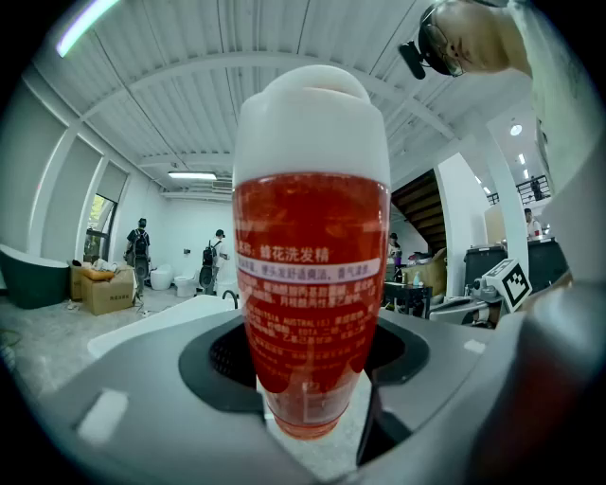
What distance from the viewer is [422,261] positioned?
2460 mm

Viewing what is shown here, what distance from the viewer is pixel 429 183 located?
1.99 m

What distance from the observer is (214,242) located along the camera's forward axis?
2799 mm

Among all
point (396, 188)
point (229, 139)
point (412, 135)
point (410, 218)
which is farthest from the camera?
point (410, 218)

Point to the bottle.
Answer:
(310, 238)

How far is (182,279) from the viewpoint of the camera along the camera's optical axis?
2.50m

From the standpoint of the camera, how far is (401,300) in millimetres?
1878

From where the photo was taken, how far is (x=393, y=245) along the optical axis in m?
3.06

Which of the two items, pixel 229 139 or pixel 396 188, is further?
pixel 396 188

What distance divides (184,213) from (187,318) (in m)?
3.66

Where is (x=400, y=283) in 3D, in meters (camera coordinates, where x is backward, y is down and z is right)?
(-1.902, 0.642, 1.452)

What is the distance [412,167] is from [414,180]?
55.0 centimetres

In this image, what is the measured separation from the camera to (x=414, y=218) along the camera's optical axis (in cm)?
292.1

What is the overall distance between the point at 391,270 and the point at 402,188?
66.02 inches

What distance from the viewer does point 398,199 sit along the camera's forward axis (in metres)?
2.88

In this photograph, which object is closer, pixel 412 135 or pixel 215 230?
pixel 412 135

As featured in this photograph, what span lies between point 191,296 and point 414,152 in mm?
5127

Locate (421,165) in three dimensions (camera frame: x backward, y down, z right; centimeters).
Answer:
(-158.1, -110.7, 169.4)
